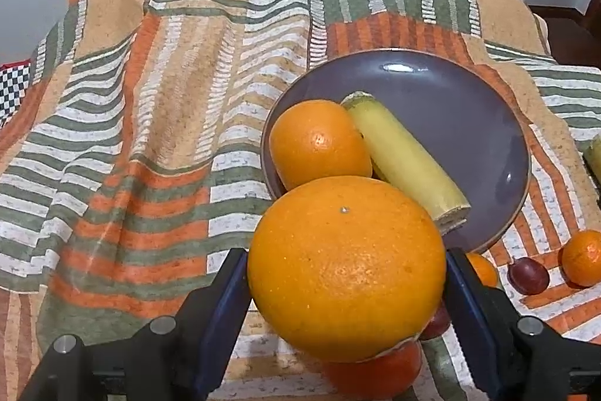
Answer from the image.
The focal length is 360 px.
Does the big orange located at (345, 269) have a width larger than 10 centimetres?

Nope.

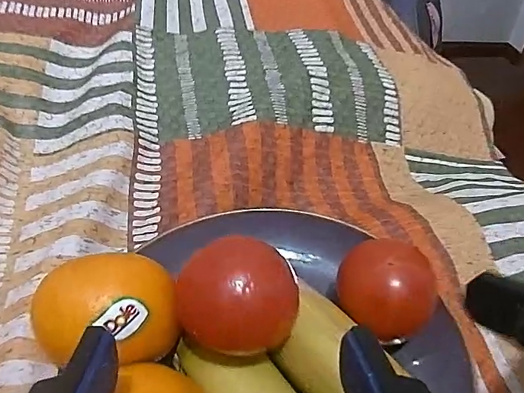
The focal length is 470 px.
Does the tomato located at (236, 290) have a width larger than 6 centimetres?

Nope.

